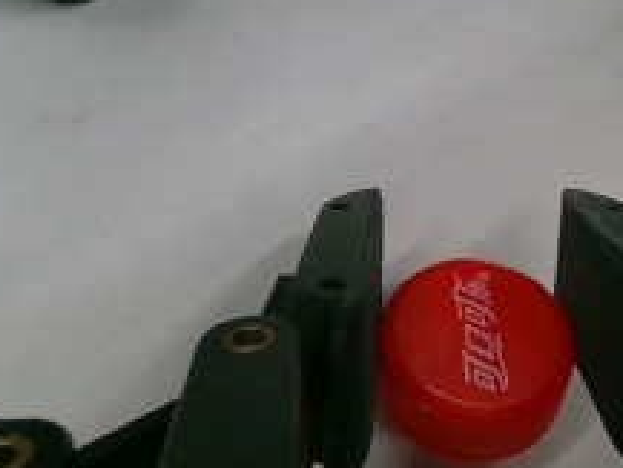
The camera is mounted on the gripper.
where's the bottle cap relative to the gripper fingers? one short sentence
The bottle cap is between the two gripper fingers.
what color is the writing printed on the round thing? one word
White
Is the surface at (581, 193) nearer than 20 centimetres to the camera or not?
yes
The red bottle cap seen at (478, 357) from the surface at (446, 228), distance? Round it. Write numbers in words.
seven centimetres
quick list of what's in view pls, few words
red bottle cap, dark gripper fingers, white surface
From where this photo was taken, how far away is the surface at (322, 460)? Round it. Write numbers in words.
eight centimetres
